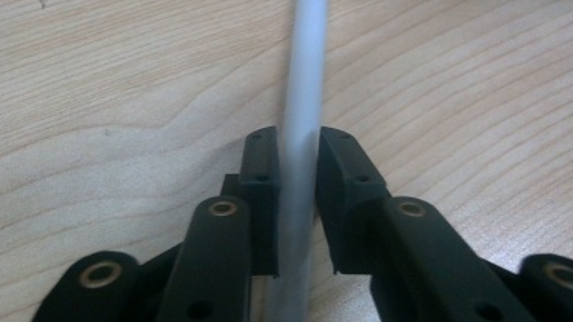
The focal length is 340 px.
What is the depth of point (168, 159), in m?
0.114
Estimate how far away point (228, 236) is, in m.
0.063
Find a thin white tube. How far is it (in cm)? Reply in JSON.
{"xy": [287, 288], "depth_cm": 8.4}
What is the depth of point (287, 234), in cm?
8.9
